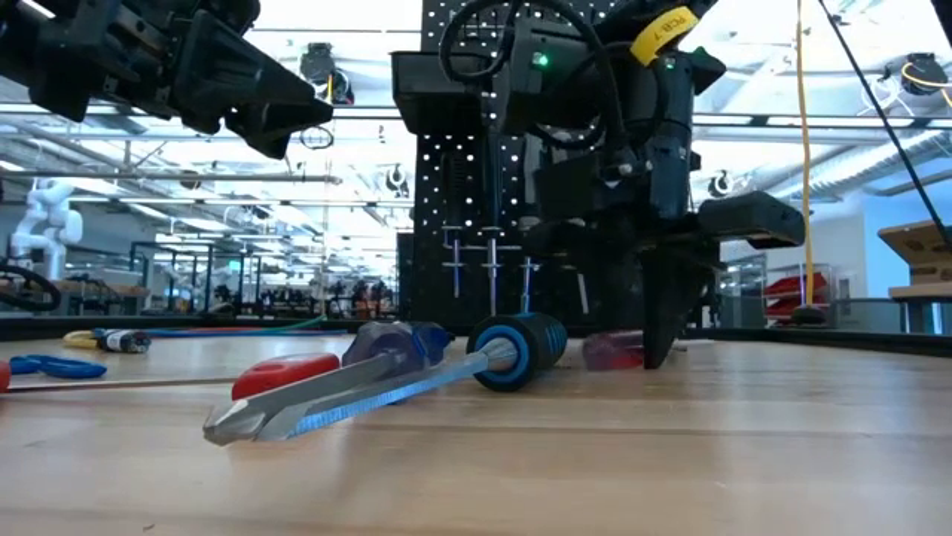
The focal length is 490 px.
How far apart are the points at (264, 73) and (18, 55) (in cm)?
20.2
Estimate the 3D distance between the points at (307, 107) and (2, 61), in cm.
22.3
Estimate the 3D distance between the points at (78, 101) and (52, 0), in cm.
6.9
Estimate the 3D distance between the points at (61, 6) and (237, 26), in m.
0.125
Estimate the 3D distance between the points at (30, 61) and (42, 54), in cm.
3.5
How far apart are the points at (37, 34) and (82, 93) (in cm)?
5.2
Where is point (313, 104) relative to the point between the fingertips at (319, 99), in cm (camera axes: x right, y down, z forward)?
-0.9, -0.1, 1.5
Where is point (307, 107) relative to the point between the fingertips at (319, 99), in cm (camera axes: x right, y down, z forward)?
-1.4, 0.1, 1.6
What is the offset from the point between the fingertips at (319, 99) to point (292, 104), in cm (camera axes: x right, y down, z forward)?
-2.6, -0.3, 2.1
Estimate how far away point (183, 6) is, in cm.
32.4
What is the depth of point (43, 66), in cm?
34.3
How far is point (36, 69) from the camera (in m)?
0.345
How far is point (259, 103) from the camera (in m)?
0.314
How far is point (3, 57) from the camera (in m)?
0.346
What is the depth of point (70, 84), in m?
0.348
